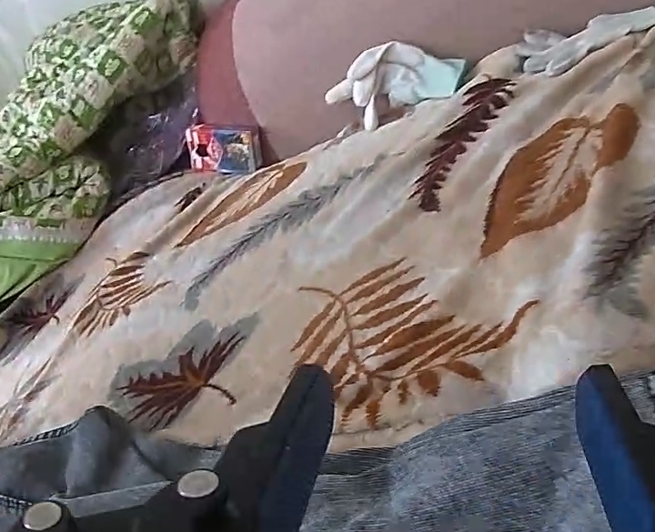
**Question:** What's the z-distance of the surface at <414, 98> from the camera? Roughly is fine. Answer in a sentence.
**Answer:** The surface at <414, 98> appears at a camera distance of 62 cm.

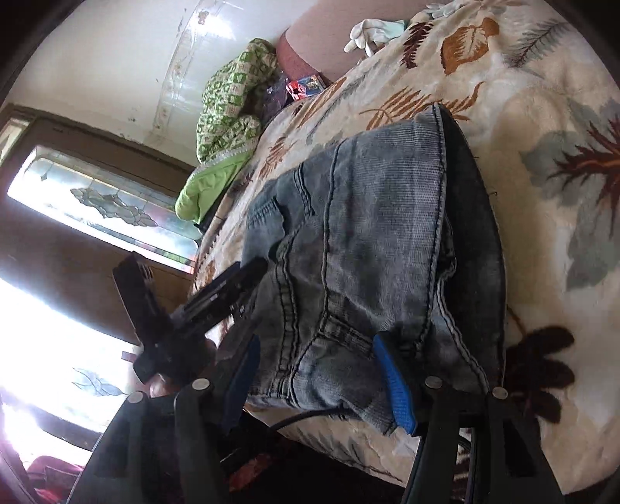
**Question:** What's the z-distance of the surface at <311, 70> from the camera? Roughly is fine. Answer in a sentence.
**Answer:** The surface at <311, 70> appears at a camera distance of 46 cm.

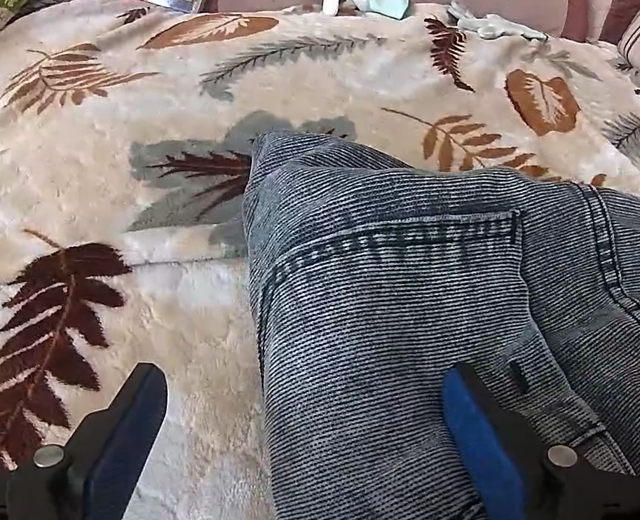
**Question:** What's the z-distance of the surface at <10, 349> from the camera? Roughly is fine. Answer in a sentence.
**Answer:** The surface at <10, 349> appears at a camera distance of 15 cm.

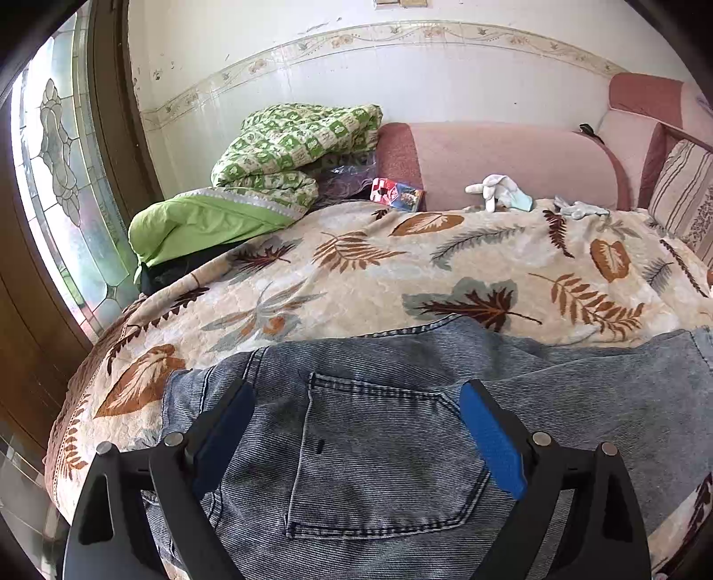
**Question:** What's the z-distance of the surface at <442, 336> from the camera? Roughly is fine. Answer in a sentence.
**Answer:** The surface at <442, 336> appears at a camera distance of 23 cm.

